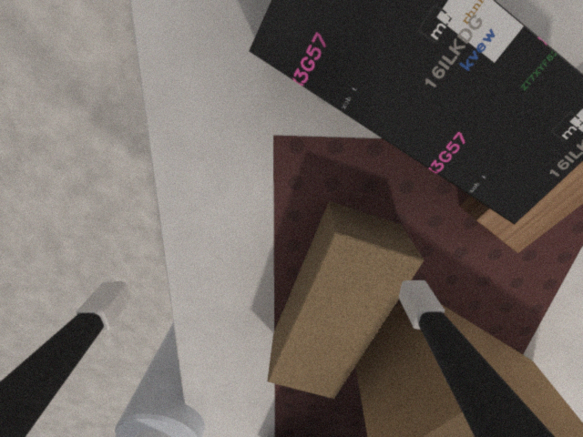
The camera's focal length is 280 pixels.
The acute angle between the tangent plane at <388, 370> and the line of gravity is 0 degrees.
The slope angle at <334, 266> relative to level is 0 degrees.
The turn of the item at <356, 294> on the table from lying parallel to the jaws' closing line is 72 degrees.
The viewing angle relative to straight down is 26 degrees.
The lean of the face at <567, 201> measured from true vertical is 90 degrees.
